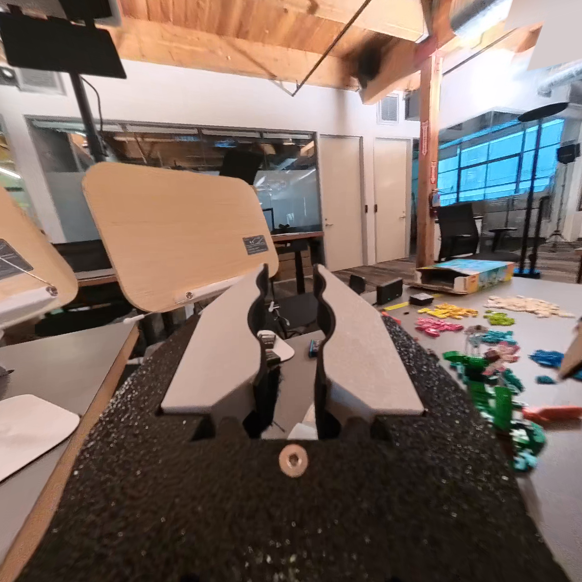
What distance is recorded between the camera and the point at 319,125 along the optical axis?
13.395ft

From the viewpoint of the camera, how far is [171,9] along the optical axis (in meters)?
2.767

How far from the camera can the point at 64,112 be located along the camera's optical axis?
110.53 inches

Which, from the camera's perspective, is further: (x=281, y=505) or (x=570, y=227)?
(x=570, y=227)

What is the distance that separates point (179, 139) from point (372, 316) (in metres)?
4.372

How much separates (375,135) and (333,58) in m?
1.386

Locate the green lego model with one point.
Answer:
[491,393]

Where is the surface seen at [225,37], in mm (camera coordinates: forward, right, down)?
(3224, -867, -3344)

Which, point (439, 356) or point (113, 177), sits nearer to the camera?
point (113, 177)

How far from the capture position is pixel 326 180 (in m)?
4.390

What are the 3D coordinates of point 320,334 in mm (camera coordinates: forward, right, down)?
(588, 70, 104)

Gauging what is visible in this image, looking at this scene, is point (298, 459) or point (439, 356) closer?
point (298, 459)

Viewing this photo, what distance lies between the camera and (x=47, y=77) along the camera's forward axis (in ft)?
8.767

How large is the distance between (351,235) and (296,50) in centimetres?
297.0

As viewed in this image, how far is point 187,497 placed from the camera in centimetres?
4.5

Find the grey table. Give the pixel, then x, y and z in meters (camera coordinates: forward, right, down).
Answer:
(551, 519), at (0.202, 0.215, 0.189)

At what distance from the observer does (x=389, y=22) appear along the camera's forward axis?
2.804 metres

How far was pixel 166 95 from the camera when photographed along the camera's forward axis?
3157 mm

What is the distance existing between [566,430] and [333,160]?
15.789 feet
